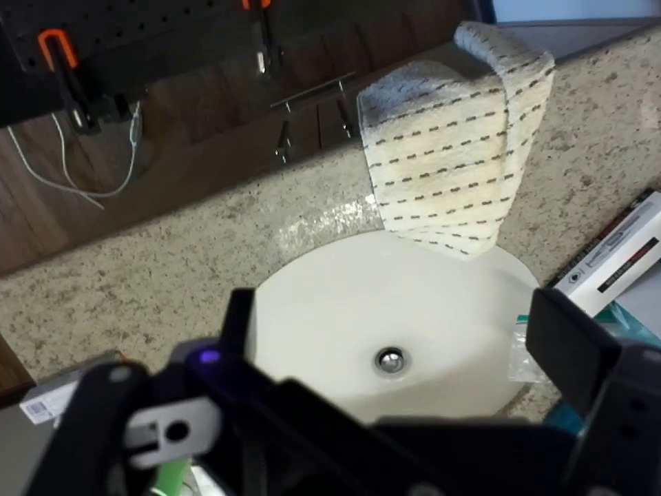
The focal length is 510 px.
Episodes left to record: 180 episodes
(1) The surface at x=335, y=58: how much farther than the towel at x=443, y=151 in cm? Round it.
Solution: approx. 76 cm
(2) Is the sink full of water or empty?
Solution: The sink is empty.
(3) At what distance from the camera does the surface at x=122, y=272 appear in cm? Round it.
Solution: approx. 57 cm
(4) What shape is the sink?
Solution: Oval
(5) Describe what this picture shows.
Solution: A view from above, past dark gripper parts, of a white sink in a speckled countertop, with a patterned cloth over its edge and boxes and a plastic bag nearby.
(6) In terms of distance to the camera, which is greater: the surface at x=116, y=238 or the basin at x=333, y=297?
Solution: the basin at x=333, y=297
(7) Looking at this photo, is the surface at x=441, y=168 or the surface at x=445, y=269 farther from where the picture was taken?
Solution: the surface at x=445, y=269
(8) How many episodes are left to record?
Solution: 180 episodes
